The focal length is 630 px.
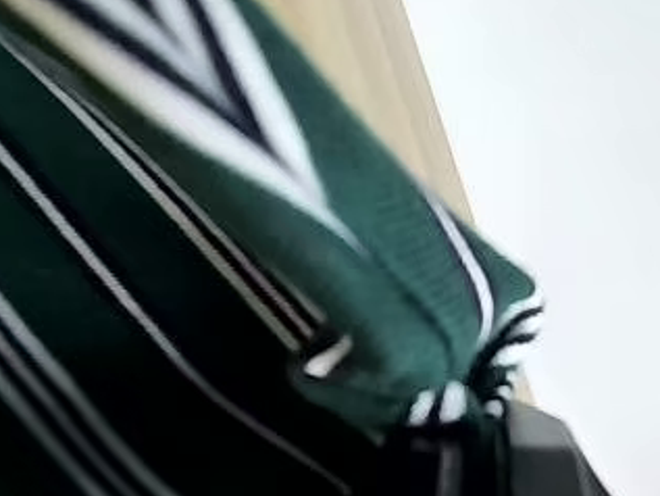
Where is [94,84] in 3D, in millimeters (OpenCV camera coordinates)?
(-27, -19, 85)

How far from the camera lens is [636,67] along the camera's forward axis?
0.57 meters

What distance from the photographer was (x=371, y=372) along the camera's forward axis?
0.262 feet

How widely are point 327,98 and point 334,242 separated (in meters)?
0.02

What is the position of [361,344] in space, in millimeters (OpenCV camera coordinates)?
(4, 12, 80)

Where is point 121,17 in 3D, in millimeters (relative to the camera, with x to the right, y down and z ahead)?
(-24, -26, 85)

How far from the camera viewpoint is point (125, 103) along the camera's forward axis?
8.3 centimetres

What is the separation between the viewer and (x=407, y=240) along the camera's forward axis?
0.08m

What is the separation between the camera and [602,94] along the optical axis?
1.918 feet

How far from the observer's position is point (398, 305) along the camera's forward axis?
0.08 m

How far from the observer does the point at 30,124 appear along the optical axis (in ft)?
0.54

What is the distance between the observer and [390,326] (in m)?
0.08

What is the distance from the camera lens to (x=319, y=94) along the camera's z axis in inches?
3.14
